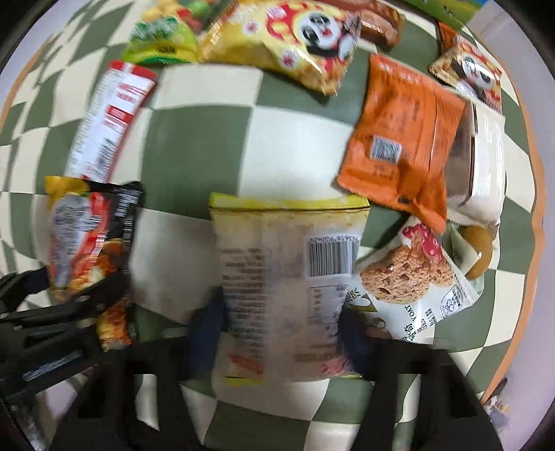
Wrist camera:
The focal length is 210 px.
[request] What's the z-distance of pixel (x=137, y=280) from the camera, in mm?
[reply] 110mm
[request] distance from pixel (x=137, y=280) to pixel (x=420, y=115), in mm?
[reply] 195mm
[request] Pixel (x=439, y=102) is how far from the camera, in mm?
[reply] 87mm
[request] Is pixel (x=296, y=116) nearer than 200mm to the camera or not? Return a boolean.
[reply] True
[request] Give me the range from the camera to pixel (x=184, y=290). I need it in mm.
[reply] 112mm
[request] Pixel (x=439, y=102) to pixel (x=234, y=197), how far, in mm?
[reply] 139mm
